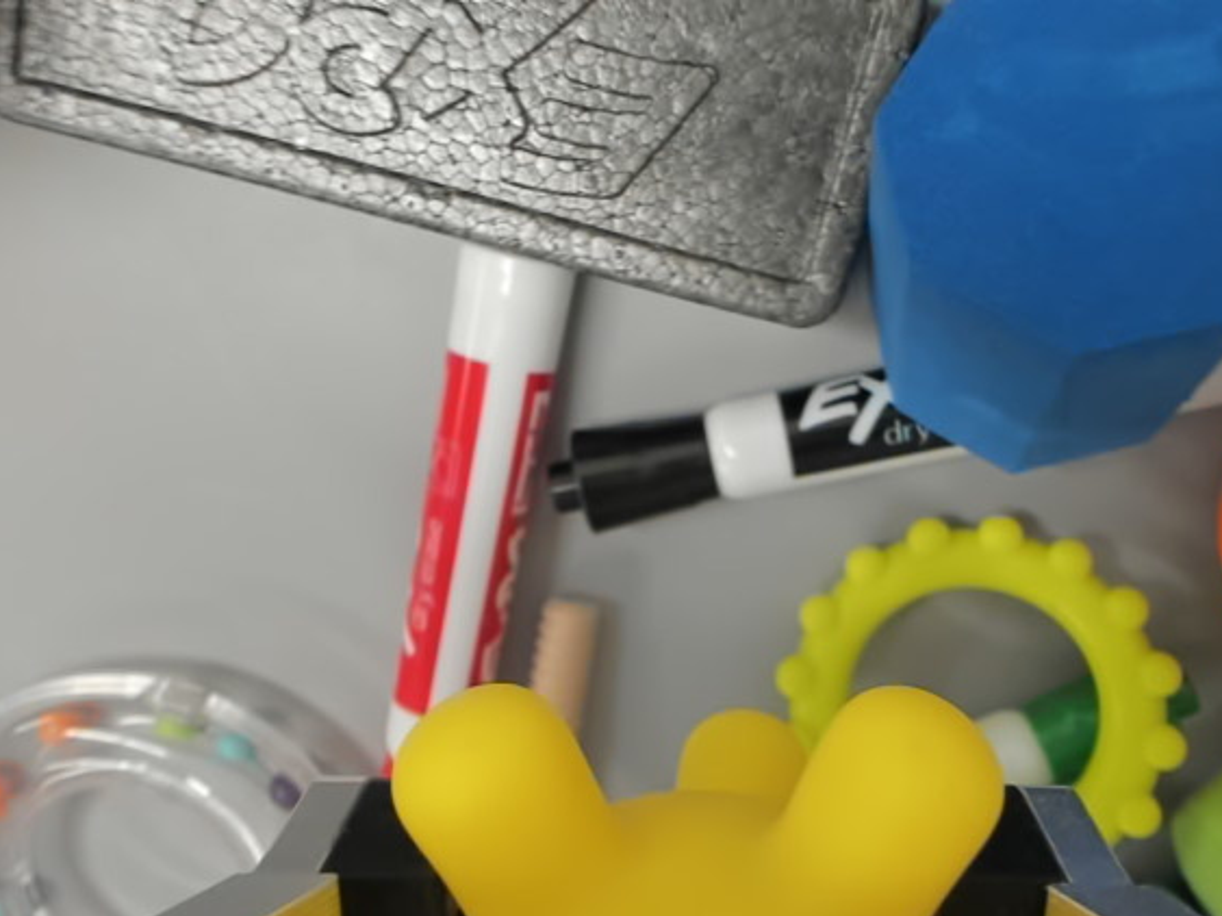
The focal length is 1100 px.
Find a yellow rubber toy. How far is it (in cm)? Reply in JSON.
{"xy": [702, 869], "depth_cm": 9.0}
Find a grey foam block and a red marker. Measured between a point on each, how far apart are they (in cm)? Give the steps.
Grey foam block: pixel (495, 109), depth ≈ 15.7 cm
Red marker: pixel (478, 500), depth ≈ 18.2 cm
Offset across the image ≈ 5.6 cm
Depth offset = 18.2 - 15.7 = 2.5 cm
Total distance = sqrt(offset across the image^2 + depth offset^2) = sqrt(5.6^2 + 2.5^2) = 6.1 cm
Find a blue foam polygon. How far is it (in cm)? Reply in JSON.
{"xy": [1092, 207], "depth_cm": 12.9}
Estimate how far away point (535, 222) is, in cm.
16.0
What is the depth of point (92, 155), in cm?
18.2
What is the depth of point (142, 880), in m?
0.221
